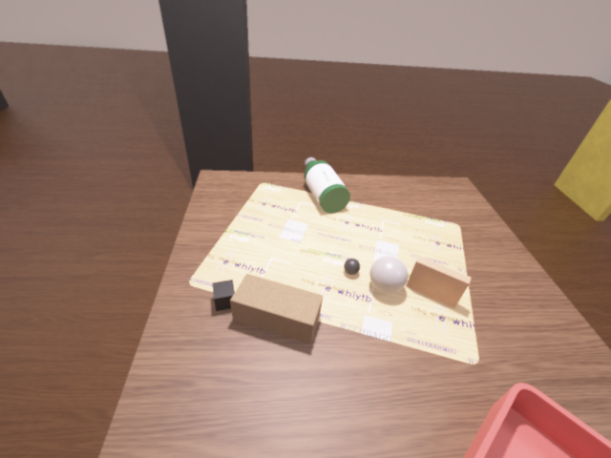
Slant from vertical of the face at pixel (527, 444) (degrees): 90 degrees
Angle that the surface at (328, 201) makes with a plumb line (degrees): 0 degrees
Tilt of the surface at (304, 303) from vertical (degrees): 90 degrees
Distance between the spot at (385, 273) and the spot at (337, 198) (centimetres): 22.8 centimetres
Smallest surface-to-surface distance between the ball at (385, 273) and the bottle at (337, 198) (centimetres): 18.4 centimetres
